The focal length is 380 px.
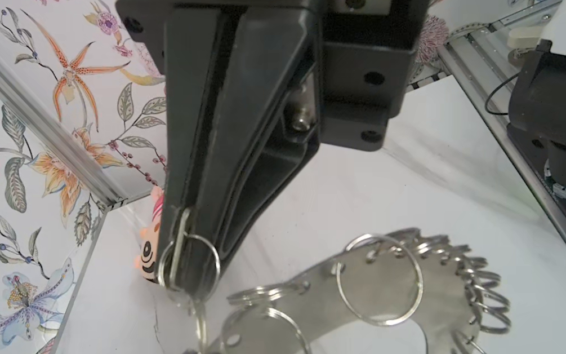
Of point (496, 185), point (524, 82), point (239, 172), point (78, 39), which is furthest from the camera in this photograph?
point (78, 39)

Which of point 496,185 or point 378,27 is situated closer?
point 378,27

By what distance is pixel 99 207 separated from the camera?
2.780 feet

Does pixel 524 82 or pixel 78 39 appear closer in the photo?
pixel 524 82

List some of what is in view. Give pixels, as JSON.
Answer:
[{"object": "disc", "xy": [448, 302]}]

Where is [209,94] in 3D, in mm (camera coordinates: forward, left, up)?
(111, 23, 23)

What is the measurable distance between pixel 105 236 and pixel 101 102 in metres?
0.262

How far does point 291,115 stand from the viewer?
0.463ft

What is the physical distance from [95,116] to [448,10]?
66.1cm

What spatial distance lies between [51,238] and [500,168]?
75.8 centimetres

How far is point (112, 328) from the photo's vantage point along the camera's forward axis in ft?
1.884

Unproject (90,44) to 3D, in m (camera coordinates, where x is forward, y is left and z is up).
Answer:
(0.635, 0.355, 0.230)

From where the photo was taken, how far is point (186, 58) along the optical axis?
11.2 centimetres

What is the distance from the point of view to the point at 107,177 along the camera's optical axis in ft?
2.772

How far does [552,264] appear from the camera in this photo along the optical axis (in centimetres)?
41.3

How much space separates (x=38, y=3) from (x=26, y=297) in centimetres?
49.6

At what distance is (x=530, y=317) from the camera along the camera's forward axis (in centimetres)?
39.2

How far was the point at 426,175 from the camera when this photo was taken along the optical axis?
0.531 metres
